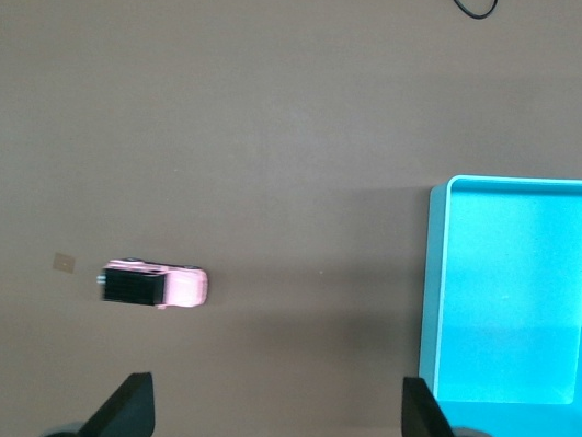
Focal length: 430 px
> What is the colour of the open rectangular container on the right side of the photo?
The container is bright turquoise blue.
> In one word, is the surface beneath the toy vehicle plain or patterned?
Plain
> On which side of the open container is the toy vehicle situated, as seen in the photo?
To the left of the container
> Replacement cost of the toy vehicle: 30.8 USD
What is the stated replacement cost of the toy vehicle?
The stated replacement cost is 30.8 USD.
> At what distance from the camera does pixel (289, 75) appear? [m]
0.571
